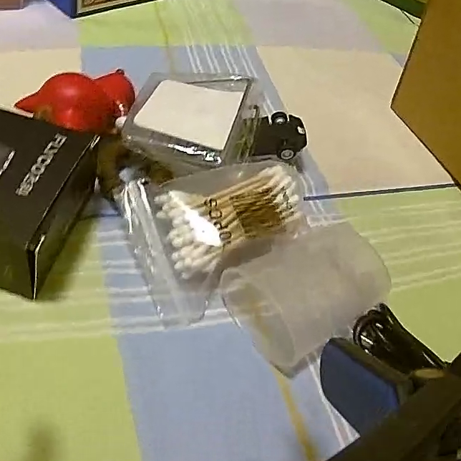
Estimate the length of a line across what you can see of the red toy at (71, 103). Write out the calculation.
Actual span ≈ 7.1 cm
Edges: (16, 107), (134, 100)
Span in the image = √((134 - 16)² + (107 - 100)²) = 118 px
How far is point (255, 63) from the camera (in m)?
0.412
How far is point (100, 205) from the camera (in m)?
0.293
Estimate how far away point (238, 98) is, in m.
0.301
